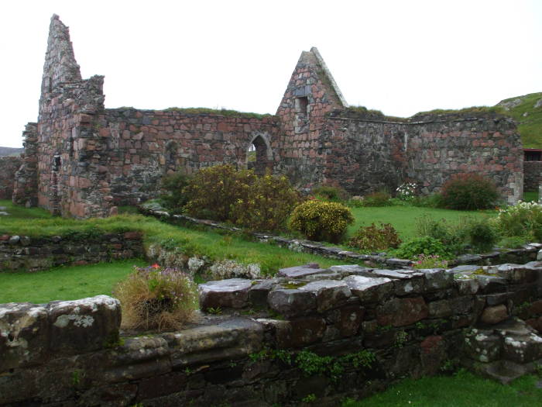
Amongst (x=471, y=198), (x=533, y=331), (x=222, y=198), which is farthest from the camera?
(x=471, y=198)

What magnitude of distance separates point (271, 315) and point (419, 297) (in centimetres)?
184

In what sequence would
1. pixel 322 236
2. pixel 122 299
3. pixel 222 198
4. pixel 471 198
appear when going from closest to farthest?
pixel 122 299 < pixel 322 236 < pixel 222 198 < pixel 471 198

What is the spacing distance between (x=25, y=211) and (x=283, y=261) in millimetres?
13421

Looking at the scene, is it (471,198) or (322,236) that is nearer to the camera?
(322,236)

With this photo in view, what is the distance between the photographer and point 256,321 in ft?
15.8

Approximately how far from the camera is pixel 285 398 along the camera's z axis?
15.5 ft

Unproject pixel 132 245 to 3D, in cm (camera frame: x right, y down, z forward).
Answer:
(-314, 95, 1164)

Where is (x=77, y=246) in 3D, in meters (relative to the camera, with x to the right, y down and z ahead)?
(-4.09, 0.92, 10.88)

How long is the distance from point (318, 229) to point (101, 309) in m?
7.44

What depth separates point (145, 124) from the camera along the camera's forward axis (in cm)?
1784

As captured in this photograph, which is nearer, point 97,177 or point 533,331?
point 533,331

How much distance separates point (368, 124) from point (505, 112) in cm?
503

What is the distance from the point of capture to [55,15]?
60.3ft

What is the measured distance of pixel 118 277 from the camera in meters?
9.47

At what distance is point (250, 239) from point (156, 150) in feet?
26.2

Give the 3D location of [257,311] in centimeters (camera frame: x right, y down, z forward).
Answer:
(-14, 108, 514)

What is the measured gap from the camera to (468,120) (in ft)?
64.6

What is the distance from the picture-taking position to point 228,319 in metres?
4.92

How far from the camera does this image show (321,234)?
1107 centimetres

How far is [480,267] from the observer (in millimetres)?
7121

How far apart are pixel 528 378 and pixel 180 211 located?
10.7 meters

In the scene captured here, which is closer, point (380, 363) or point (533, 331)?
point (380, 363)
